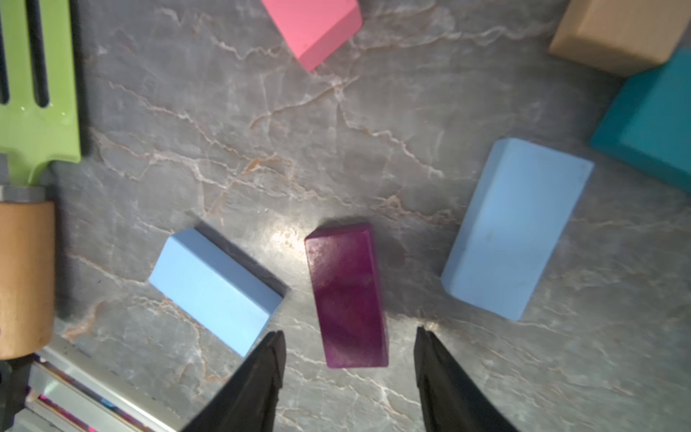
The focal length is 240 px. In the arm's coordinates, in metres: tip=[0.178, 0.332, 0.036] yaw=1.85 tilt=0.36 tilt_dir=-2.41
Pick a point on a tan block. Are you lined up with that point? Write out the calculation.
Tan block: pixel (620, 36)
Spot straight below the gripper: (352, 328)
Gap right in the image: about 0.086 m
Gap up in the image: about 0.104 m
Image right, in the arm's axes = (cos(yaw), sin(yaw)) = (cos(1.85), sin(1.85)) = (-0.276, 0.961)
Image up, in the arm's axes = (-sin(yaw), cos(yaw)) = (-0.961, -0.276)
Move = gap right * image right + gap up * image up = 0.086 * (-0.276, 0.961) + 0.104 * (-0.961, -0.276) = (-0.124, 0.054) m
New position = tip + move = (0.178, 0.332) + (-0.124, 0.054) = (0.054, 0.386) m
Distance to move = sqrt((-0.124)^2 + 0.054^2) = 0.135 m
Lined up (within 0.02 m)? 0.135 >= 0.02, so no
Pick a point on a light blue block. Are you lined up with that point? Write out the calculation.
Light blue block: pixel (533, 179)
Spot straight below the gripper: (352, 328)
Gap right in the image: about 0.065 m
Gap up in the image: about 0.063 m
Image right, in the arm's axes = (cos(yaw), sin(yaw)) = (cos(1.85), sin(1.85)) = (-0.276, 0.961)
Image up, in the arm's axes = (-sin(yaw), cos(yaw)) = (-0.961, -0.276)
Move = gap right * image right + gap up * image up = 0.065 * (-0.276, 0.961) + 0.063 * (-0.961, -0.276) = (-0.078, 0.045) m
New position = tip + move = (0.178, 0.332) + (-0.078, 0.045) = (0.100, 0.377) m
Distance to move = sqrt((-0.078)^2 + 0.045^2) = 0.090 m
Lined up (within 0.02 m)? 0.090 >= 0.02, so no
